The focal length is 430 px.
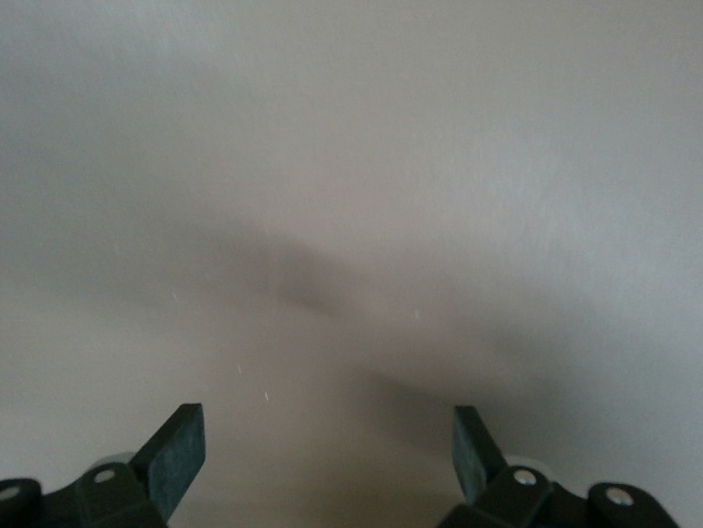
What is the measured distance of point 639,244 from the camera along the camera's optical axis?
25.5cm

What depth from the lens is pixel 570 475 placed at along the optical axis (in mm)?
301

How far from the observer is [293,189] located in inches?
9.41

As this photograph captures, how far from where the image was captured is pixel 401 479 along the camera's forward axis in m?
0.297

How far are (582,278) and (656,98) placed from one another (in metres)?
0.107

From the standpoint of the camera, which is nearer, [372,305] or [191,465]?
[191,465]

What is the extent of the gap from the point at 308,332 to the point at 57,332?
0.153 m

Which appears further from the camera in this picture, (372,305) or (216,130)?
(372,305)

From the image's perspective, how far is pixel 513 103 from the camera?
23.0 centimetres

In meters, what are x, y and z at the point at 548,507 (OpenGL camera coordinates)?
(0.045, -0.055, -0.098)

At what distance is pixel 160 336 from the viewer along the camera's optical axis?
0.855ft

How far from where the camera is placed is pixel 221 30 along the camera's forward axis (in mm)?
215

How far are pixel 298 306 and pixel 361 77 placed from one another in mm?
134

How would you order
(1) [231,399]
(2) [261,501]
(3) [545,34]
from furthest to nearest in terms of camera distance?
1. (2) [261,501]
2. (1) [231,399]
3. (3) [545,34]

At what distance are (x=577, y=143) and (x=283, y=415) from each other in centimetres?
24.2

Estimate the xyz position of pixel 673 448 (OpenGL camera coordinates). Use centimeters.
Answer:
(22.5, -12.7, -29.8)

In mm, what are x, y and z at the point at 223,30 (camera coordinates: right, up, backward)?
(-67, 121, -215)

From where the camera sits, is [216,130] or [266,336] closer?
[216,130]

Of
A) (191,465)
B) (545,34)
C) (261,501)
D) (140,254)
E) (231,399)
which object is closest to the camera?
(191,465)

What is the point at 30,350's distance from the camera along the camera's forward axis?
0.261 meters

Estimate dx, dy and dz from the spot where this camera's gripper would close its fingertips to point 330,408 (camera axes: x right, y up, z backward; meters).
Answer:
(-0.006, -0.029, -0.115)

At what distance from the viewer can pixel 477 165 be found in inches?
9.39

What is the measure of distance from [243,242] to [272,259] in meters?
0.019

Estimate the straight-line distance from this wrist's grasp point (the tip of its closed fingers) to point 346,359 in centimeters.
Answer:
10.5

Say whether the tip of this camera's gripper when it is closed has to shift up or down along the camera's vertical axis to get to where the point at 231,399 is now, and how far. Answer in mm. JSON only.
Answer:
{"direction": "down", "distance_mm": 23}

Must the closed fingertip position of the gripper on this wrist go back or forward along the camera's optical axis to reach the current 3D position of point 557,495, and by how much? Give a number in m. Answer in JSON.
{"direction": "back", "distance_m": 0.061}

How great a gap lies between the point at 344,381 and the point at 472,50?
20.5 cm
